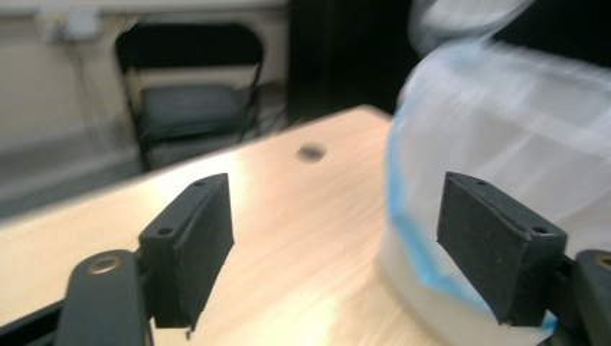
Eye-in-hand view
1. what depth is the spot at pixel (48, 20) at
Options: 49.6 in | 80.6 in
49.6 in
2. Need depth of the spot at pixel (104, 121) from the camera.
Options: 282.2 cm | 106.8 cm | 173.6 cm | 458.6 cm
173.6 cm
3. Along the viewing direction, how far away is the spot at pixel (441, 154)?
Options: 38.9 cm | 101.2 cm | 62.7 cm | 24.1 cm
24.1 cm
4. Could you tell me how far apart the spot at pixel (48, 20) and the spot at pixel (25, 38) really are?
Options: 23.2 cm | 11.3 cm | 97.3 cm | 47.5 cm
11.3 cm
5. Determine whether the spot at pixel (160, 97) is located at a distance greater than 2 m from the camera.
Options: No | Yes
No
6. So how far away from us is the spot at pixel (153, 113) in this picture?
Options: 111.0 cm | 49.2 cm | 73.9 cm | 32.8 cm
111.0 cm
